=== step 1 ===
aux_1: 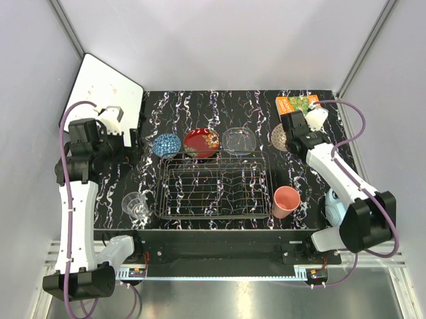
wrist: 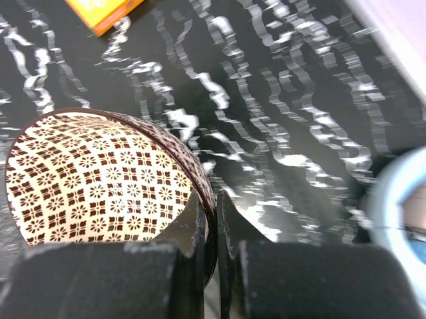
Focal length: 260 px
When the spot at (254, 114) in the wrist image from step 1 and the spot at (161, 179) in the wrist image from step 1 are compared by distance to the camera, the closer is the spot at (161, 179) in the wrist image from step 1.
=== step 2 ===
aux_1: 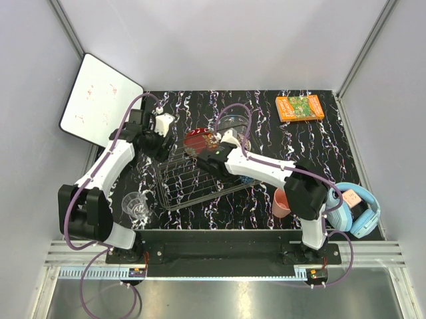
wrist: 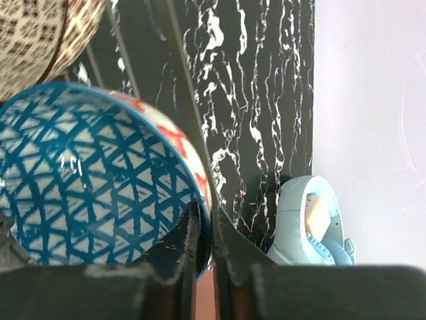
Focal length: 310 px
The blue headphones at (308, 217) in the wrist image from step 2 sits 442 millimeters from the camera.
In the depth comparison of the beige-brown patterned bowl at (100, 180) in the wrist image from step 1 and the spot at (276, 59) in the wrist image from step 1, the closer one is the beige-brown patterned bowl at (100, 180) in the wrist image from step 1.
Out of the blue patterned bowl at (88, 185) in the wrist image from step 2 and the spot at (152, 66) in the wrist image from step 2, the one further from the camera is the spot at (152, 66) in the wrist image from step 2.
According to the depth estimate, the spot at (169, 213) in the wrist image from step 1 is 173 millimeters from the camera.
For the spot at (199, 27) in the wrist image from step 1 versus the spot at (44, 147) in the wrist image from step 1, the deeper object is the spot at (199, 27) in the wrist image from step 1.
